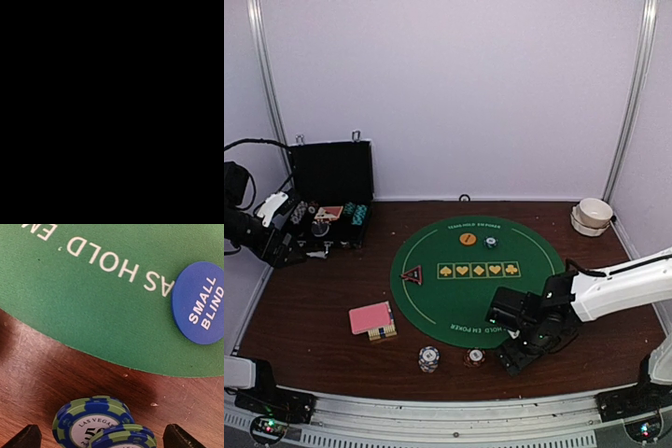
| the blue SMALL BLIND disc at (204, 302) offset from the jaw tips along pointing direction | 0.9 inches |
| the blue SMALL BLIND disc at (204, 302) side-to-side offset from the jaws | 2.2 inches to the right |
